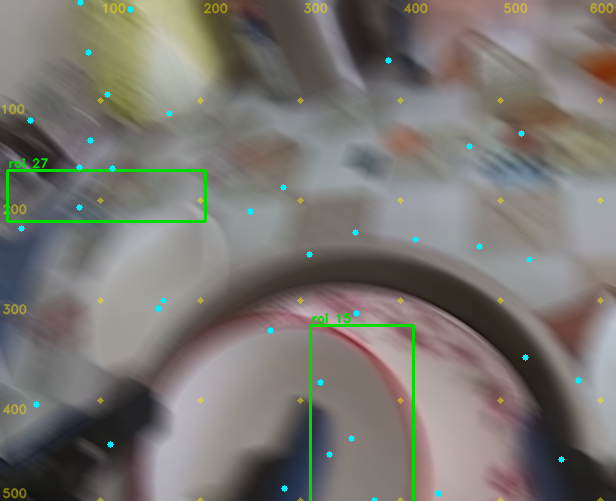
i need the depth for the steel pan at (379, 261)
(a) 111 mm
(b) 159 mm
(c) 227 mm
(c) 227 mm
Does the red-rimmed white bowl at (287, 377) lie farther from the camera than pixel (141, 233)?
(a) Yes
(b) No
(b) No
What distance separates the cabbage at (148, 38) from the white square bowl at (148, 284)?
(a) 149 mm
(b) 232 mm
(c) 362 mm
(b) 232 mm
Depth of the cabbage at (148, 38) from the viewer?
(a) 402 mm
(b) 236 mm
(a) 402 mm
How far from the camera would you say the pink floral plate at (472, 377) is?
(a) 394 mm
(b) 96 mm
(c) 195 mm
(c) 195 mm
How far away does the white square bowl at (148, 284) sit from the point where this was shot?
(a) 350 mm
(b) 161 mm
(a) 350 mm
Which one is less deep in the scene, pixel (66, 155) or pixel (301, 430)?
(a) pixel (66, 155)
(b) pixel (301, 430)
(b) pixel (301, 430)
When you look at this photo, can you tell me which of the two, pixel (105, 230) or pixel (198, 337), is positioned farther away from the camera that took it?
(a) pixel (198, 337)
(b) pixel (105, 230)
(b) pixel (105, 230)
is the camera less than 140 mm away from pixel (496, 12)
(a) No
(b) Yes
(a) No
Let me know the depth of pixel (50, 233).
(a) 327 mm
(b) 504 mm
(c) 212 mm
(b) 504 mm
